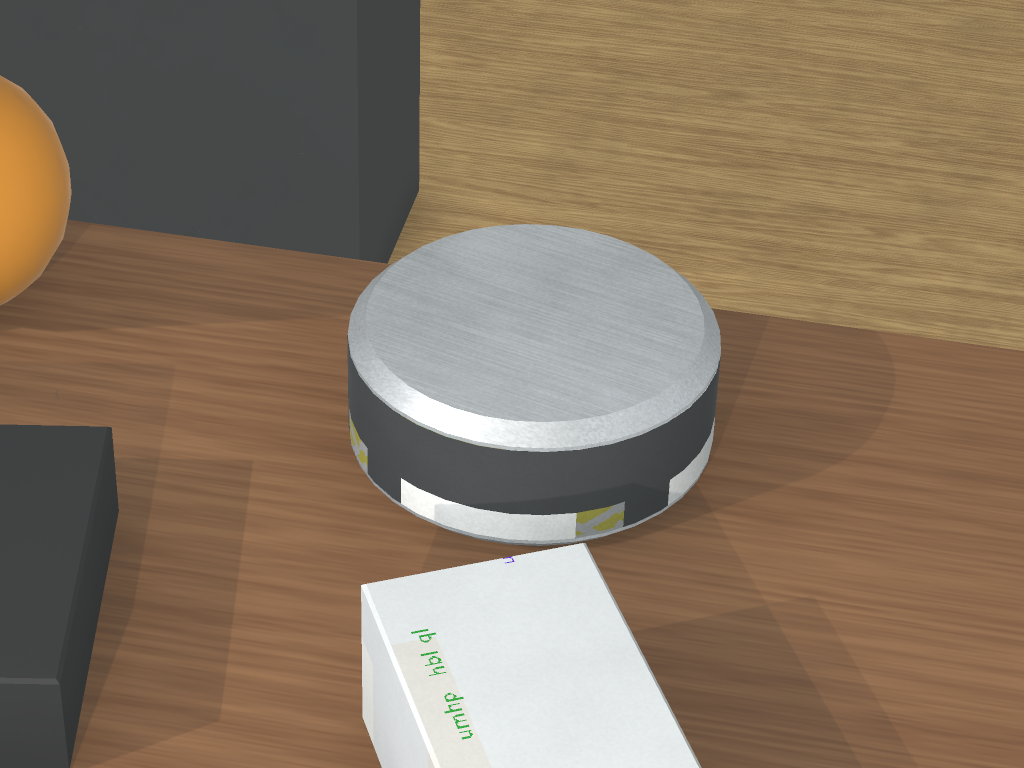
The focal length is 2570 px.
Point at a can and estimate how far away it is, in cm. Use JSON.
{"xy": [532, 384], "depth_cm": 56.3}
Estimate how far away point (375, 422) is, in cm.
57.1
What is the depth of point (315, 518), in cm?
57.9
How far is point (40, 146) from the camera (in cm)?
61.4
